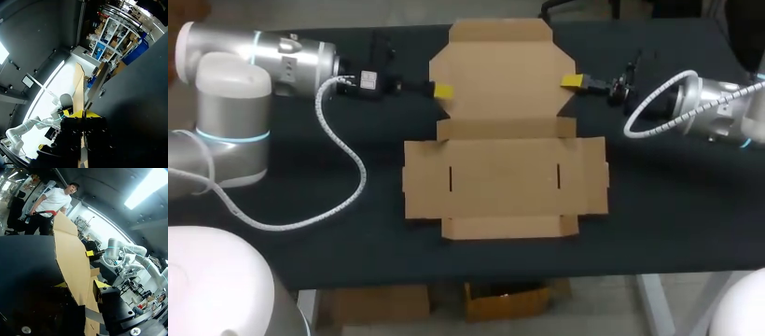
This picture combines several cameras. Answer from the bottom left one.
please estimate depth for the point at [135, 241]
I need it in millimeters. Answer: 3897mm
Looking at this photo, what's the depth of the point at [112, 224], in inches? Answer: 161.9in
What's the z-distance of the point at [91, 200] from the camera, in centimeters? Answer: 382.6cm
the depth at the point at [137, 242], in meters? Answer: 3.868m
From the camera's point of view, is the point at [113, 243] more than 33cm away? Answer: yes
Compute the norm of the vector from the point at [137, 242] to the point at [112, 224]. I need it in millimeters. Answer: 2068mm
